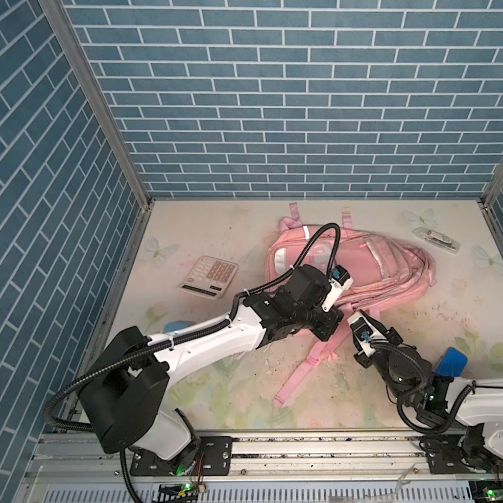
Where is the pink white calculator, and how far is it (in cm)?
(209, 276), 101.1 cm
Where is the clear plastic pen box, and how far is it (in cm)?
(441, 240), 111.4 cm
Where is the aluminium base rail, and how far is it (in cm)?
(255, 461), 75.8 cm
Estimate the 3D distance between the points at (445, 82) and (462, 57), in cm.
7.0
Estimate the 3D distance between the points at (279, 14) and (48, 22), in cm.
51.5
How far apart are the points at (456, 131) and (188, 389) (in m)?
1.008
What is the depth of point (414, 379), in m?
0.619
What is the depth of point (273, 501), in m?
0.707
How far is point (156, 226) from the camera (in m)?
1.166
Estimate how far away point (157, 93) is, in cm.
97.5
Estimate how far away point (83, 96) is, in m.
0.941
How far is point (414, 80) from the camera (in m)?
0.951
